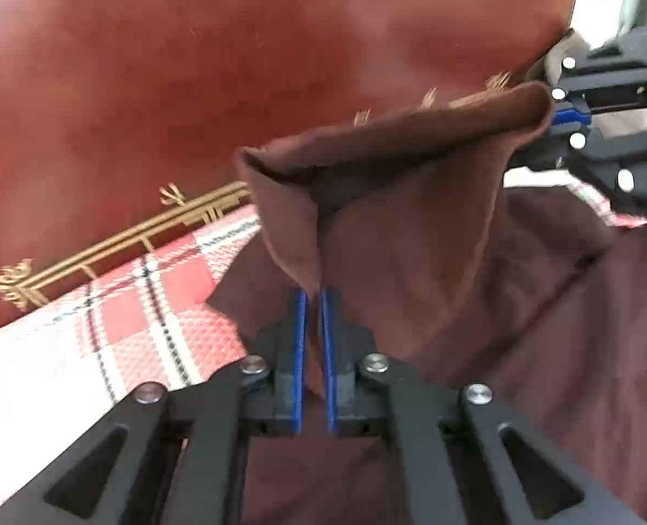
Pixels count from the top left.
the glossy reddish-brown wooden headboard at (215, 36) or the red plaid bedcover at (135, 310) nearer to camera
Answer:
glossy reddish-brown wooden headboard
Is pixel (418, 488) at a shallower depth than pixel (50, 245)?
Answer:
Yes
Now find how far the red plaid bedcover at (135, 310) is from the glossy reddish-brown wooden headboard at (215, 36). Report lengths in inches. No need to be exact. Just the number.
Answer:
6
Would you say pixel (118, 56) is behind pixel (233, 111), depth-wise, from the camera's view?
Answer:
No
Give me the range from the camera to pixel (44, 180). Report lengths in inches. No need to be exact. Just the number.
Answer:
5
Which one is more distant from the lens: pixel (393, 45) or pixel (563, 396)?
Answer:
pixel (393, 45)
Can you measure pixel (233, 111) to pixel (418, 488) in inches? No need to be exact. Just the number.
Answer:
7
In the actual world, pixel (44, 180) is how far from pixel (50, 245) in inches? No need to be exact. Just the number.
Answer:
2
